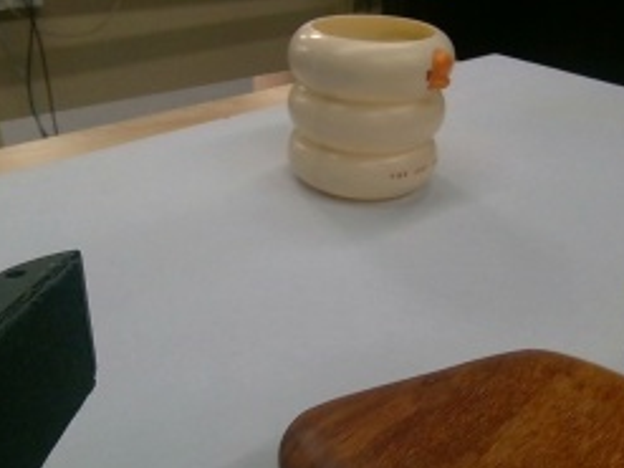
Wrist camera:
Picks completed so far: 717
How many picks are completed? 717 picks have been completed.
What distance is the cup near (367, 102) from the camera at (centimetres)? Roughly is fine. 33 centimeters
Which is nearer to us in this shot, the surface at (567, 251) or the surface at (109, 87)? the surface at (567, 251)
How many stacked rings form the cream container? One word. Three
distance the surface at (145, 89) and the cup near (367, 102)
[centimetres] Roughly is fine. 145 centimeters
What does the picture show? A cream ringed cup with a small orange decoration stands on a white table, with a brown wooden object in front and a dark green object at the left edge.
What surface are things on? They are on a white tabletop.
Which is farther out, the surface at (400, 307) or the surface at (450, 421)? the surface at (400, 307)
